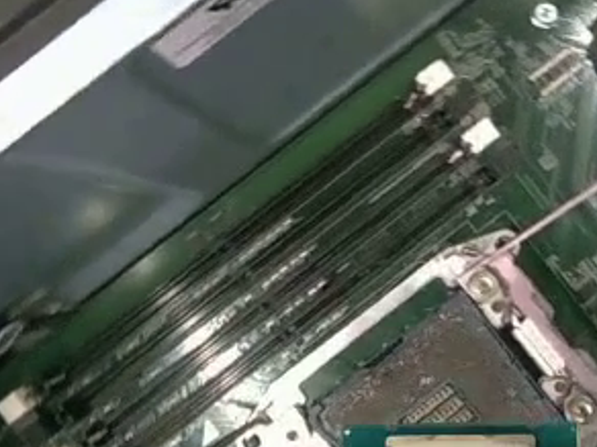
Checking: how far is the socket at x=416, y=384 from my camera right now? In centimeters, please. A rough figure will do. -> Around 23 cm
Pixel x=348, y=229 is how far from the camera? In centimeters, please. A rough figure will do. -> Around 24 cm
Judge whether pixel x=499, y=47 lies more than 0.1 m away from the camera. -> Yes
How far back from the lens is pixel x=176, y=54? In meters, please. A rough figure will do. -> Around 0.14 m
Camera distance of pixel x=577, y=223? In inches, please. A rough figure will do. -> Around 9 in
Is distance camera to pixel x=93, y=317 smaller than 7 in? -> No
